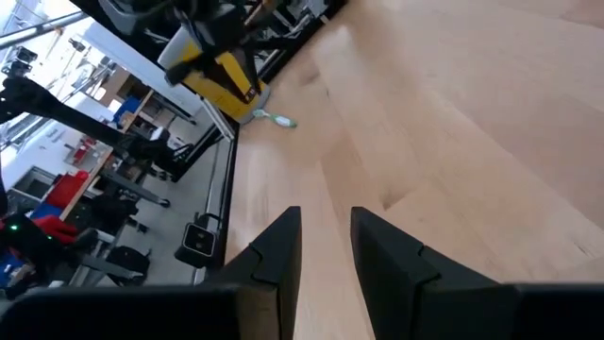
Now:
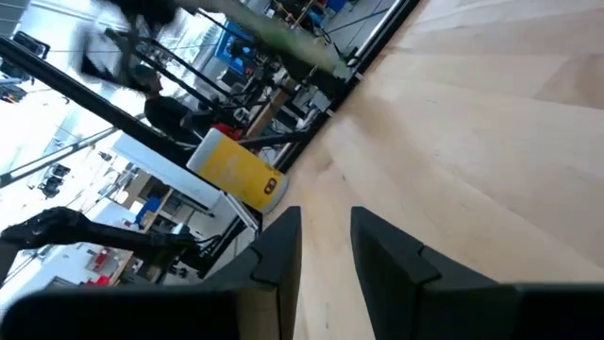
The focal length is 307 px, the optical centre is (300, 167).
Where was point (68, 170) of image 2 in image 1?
[35, 55]
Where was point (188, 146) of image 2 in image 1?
[160, 39]
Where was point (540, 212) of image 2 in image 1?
[527, 149]
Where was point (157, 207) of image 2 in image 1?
[136, 108]
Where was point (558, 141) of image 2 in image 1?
[571, 71]
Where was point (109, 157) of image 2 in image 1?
[82, 47]
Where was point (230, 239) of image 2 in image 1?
[206, 147]
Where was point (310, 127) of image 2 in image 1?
[301, 34]
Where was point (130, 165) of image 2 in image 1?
[106, 60]
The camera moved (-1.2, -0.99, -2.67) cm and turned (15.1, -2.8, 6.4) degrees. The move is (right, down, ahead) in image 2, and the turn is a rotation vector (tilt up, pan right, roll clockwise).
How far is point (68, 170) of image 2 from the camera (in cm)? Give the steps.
Same point in image 1: (35, 55)
Lens distortion: small
Corrected for the turn = (35, 55) rotated by (-15.1, 2.8, -6.4) degrees = (66, 169)
Shift in x = 66 − 68 = -2 px, too small to triangulate
Depth ≈ 476.2 cm
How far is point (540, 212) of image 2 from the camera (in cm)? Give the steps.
Same point in image 1: (527, 149)
Lens distortion: small
Corrected for the turn = (527, 149) rotated by (-15.1, 2.8, -6.4) degrees = (554, 204)
Shift in x = 554 − 540 = 14 px
Pixels from centre = 554 − 300 = 254 px
Depth = (focal length × move right − pixels from centre × move ahead) ÷ shift = (307 × (-1.2) − 254 × (-2.67)) ÷ 14 = (-368.4 − (-678.18)) ÷ 14 = 309.78 ÷ 14 = 22.1 cm
